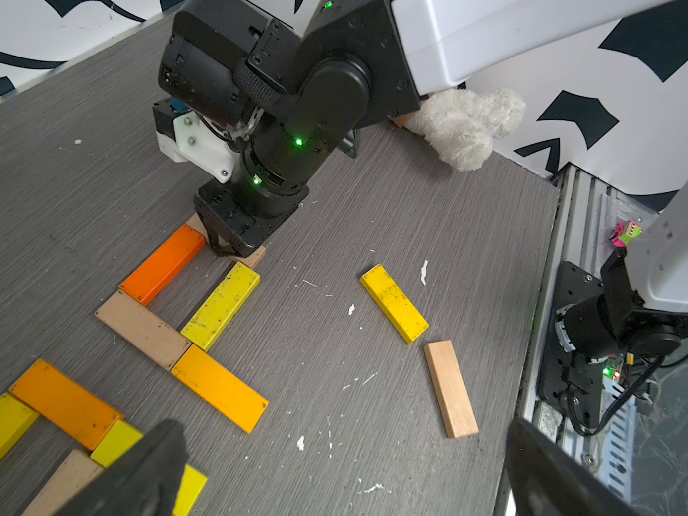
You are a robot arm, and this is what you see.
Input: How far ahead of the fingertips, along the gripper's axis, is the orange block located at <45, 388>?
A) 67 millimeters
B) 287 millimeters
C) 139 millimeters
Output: C
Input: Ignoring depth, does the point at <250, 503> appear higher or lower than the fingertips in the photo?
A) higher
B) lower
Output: B
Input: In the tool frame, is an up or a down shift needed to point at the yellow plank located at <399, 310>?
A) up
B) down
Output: B
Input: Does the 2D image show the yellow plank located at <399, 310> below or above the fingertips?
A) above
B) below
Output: A
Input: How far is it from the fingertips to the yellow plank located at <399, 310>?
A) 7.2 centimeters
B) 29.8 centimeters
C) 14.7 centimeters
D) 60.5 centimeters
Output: B
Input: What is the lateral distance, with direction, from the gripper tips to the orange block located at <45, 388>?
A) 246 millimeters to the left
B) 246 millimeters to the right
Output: A
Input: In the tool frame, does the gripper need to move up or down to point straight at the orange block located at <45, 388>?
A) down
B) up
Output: A
